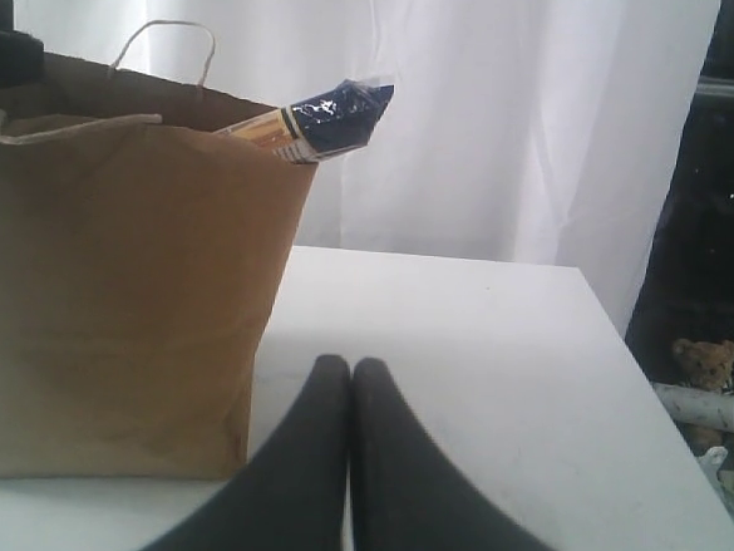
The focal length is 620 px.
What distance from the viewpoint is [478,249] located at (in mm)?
865

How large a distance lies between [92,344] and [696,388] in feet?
4.916

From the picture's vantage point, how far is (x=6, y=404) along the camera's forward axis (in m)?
0.386

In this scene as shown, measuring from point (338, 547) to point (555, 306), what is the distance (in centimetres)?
66.4

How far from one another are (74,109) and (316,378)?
1.416ft

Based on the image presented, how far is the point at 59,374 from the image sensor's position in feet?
1.244

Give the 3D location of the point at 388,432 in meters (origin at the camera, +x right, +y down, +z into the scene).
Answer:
(0.003, 0.022, 0.090)

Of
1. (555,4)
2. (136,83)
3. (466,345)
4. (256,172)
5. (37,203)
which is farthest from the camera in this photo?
(555,4)

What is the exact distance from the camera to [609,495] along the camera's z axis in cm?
46.3

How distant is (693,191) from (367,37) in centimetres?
209.0

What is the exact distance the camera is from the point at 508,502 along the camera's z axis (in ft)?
1.474

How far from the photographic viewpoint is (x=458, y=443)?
495 millimetres

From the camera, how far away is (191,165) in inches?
13.22

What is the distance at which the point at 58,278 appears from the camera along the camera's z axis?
1.131ft

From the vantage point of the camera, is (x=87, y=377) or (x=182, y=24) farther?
(x=182, y=24)

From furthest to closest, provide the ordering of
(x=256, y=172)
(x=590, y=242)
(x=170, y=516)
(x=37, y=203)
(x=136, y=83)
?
(x=590, y=242) > (x=136, y=83) > (x=170, y=516) > (x=256, y=172) > (x=37, y=203)

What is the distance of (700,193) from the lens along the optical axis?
2.406 meters

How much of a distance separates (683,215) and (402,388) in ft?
7.457

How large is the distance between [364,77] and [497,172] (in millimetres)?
214

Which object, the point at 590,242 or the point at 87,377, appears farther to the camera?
the point at 590,242

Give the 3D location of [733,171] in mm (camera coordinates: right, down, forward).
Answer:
(1366, -391, 2345)

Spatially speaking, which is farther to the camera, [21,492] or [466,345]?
[466,345]

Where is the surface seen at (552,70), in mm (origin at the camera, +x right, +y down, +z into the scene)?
(224, -248, 744)
